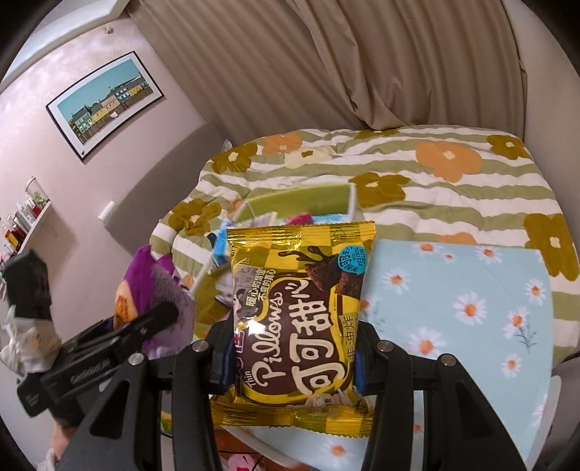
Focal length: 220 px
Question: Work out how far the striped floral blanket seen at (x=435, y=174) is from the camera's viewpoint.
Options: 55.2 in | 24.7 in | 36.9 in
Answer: 24.7 in

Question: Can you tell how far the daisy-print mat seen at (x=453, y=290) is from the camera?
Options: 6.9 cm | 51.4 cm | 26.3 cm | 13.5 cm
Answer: 26.3 cm

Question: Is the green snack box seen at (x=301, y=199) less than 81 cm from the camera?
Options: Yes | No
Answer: Yes

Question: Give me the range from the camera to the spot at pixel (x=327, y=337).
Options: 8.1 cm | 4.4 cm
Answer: 8.1 cm

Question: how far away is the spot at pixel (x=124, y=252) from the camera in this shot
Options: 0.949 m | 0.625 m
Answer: 0.949 m

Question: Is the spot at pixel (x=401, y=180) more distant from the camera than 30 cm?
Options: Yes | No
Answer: Yes

